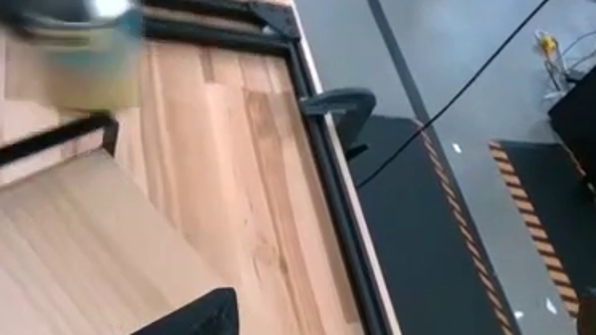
**Question:** lateral offset of the plank seen at (36,273) from the gripper fingers?
**Answer:** 183 mm left, more or less.

**Question:** What's the z-distance of the plank seen at (36,273) from the camera?
**Answer:** Roughly 267 mm from the viewpoint.

